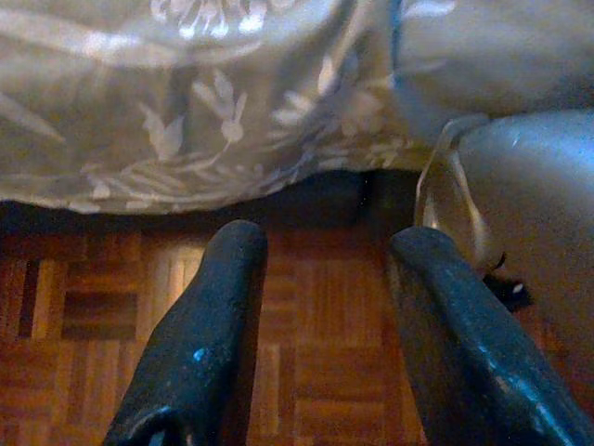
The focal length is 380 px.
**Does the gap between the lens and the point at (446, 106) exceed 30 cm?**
no

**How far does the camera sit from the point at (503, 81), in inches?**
~7.0 in

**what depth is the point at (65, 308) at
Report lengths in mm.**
~742 mm

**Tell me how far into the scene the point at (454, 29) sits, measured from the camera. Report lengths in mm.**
~160 mm

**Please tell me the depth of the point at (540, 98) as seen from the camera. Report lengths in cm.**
~18.7 cm

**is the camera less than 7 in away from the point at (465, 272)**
yes

